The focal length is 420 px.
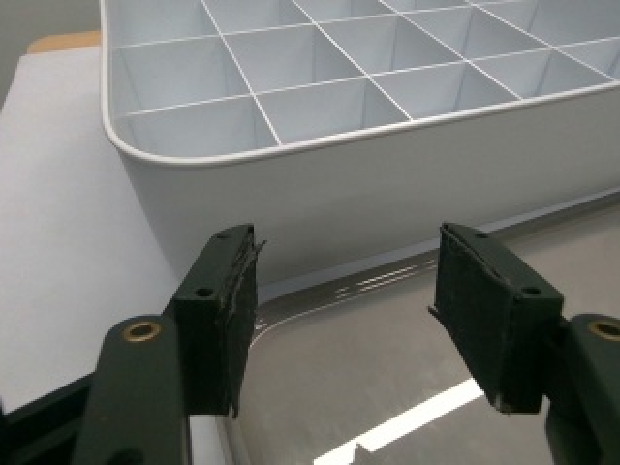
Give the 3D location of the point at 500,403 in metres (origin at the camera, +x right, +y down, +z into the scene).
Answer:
(0.035, 0.031, 0.077)

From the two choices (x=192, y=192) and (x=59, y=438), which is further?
(x=192, y=192)

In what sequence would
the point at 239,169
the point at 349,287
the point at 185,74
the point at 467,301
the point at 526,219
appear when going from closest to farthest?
the point at 467,301 < the point at 239,169 < the point at 349,287 < the point at 526,219 < the point at 185,74

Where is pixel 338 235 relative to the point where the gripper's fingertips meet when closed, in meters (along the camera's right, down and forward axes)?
(0.003, -0.005, 0.066)

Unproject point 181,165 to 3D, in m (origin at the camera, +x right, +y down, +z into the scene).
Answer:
(-0.040, -0.021, 0.129)

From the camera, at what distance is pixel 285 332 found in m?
0.173

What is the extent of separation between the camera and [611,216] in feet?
0.747

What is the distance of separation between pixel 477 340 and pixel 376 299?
103 mm

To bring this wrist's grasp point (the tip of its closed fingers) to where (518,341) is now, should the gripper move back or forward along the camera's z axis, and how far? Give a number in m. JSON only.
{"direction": "back", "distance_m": 0.040}

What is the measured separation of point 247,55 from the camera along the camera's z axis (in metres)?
0.266

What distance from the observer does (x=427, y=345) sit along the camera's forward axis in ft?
0.559

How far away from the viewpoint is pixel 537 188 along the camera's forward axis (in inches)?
8.26

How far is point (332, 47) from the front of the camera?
0.819 ft

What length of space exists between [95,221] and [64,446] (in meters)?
0.180

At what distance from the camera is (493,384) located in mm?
78

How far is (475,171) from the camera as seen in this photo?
179mm

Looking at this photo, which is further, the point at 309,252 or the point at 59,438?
the point at 309,252

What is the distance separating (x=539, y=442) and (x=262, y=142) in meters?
0.164

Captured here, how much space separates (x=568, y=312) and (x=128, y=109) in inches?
8.78

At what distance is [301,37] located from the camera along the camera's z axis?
0.270 m

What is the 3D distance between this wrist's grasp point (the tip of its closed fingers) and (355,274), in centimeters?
8.2

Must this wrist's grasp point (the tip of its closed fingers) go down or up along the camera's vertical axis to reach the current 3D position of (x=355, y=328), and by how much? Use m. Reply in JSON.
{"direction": "down", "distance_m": 0.034}

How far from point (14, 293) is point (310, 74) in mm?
217

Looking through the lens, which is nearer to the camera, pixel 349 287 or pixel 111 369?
pixel 111 369

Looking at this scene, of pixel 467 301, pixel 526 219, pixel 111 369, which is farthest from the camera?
pixel 526 219

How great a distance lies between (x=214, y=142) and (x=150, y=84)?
0.082 meters

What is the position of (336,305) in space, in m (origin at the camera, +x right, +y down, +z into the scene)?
(0.011, 0.032, 0.183)
